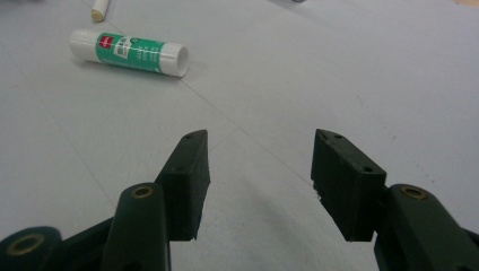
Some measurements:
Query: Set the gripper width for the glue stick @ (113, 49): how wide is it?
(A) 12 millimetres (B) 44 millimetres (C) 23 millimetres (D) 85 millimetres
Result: (C) 23 millimetres
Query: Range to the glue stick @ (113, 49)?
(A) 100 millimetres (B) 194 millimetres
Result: (B) 194 millimetres
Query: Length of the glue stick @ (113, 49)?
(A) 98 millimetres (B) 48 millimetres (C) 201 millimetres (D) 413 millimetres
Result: (A) 98 millimetres
